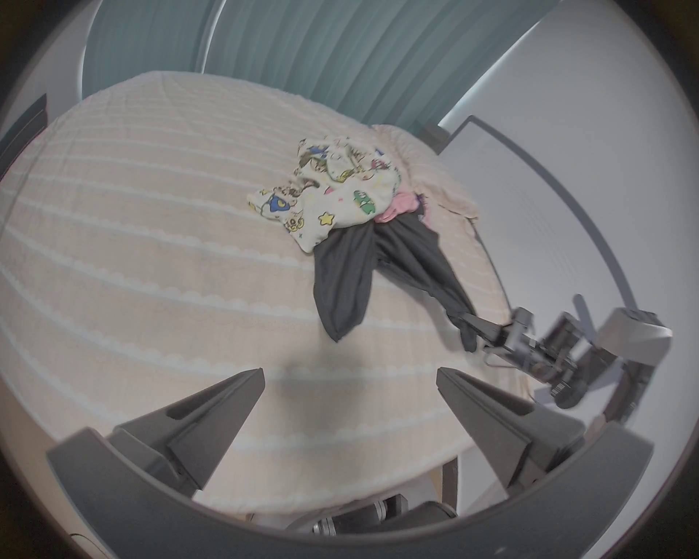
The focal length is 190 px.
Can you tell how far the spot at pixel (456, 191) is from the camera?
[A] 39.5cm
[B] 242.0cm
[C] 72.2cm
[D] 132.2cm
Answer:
[C]
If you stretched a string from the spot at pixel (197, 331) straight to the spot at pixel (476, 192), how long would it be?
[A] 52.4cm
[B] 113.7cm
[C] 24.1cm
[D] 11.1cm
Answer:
[B]
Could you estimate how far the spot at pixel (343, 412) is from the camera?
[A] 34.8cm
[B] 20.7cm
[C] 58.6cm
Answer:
[B]
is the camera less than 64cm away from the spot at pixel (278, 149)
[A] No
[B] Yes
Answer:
[B]
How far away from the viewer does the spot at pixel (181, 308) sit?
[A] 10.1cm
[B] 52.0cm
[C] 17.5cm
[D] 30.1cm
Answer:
[C]
